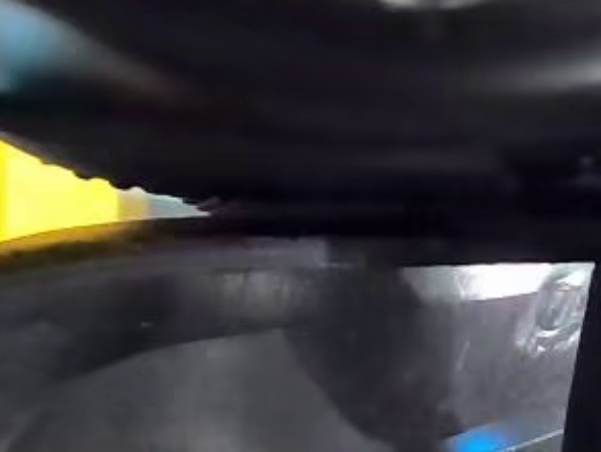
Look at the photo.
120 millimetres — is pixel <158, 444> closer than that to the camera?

Yes.

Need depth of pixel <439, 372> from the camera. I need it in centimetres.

9.0 centimetres.

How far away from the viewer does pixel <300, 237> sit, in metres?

0.079 metres.

